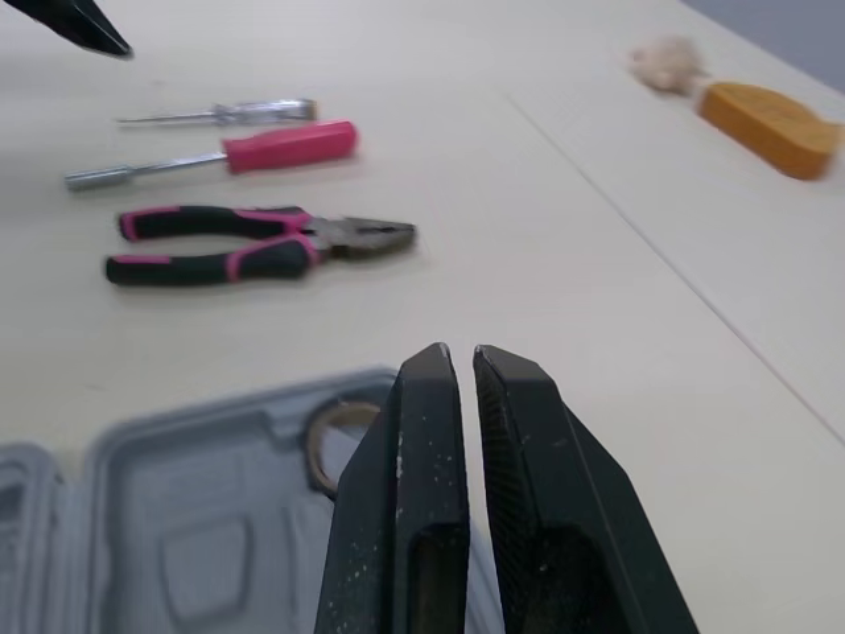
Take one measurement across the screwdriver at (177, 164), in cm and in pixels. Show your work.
Physical size ≈ 17.2 cm
Endpoints: (65, 183), (357, 136)
Apparent size = sqrt((357 - 65)^2 + (183 - 136)^2) = 296 px
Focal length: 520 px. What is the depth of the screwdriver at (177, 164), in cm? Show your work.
Depth = focal length * physical size / apparent size = 520 * 17.2 / 296 = 30.2 cm
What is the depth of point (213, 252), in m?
0.27
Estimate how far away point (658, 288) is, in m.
0.30
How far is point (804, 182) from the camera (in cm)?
40.4
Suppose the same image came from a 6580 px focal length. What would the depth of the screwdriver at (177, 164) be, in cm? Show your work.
Depth = focal length * physical size / apparent size = 6580 * 17.2 / 296 = 382.4 cm
